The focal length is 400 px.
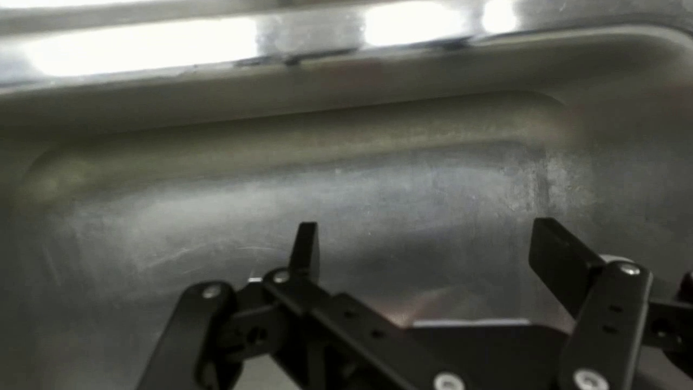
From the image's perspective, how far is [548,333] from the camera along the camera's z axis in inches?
3.75

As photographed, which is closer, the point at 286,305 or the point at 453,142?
the point at 286,305

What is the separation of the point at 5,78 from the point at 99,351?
0.174 meters

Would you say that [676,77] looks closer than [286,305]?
No

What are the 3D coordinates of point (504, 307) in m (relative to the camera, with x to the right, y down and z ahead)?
(0.105, 0.076, 0.268)

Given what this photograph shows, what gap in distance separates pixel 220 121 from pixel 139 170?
0.053 m

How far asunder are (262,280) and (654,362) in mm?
211

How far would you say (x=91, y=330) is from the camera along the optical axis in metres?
0.231

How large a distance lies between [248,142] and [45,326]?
0.153m

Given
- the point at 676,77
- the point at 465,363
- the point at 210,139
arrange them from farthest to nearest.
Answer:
1. the point at 210,139
2. the point at 676,77
3. the point at 465,363

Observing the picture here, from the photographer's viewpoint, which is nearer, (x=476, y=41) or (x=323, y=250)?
(x=476, y=41)

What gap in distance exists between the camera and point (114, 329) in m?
0.235

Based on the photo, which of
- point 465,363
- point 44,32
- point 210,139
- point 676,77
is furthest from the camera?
point 210,139

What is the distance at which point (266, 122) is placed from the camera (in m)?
0.230

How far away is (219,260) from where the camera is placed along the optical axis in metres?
0.239

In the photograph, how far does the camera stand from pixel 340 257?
9.78 inches

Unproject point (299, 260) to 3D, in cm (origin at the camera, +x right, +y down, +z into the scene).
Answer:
(-1.6, 2.1, 12.8)

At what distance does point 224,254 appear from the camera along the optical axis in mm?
239

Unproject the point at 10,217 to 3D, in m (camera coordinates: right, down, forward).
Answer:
(-0.174, 0.012, 0.205)

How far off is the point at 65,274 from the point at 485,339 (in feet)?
0.760

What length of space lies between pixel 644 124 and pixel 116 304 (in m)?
0.300

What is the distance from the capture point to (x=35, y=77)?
0.412 feet

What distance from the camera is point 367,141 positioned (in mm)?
239
